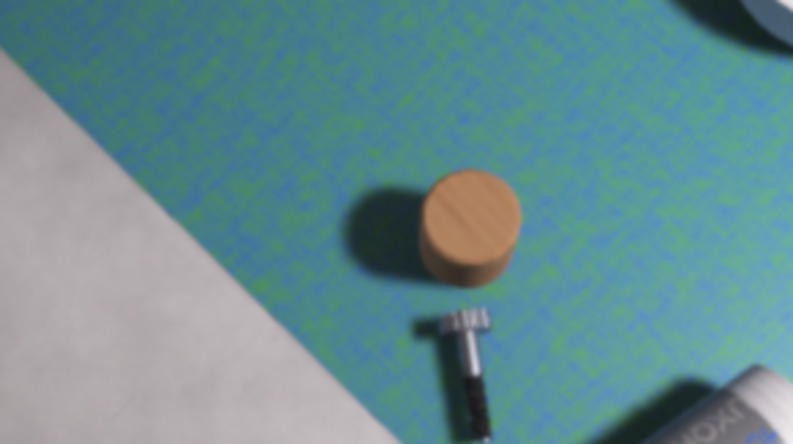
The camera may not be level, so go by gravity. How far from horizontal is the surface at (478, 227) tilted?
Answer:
roughly 0 degrees
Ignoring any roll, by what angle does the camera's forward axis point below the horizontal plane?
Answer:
roughly 73 degrees
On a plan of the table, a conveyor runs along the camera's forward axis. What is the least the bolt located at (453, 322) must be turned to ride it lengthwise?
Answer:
roughly 6 degrees
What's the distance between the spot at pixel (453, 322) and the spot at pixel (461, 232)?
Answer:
roughly 3.4 centimetres
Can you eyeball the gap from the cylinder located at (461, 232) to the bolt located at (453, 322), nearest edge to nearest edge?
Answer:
roughly 1.2 centimetres
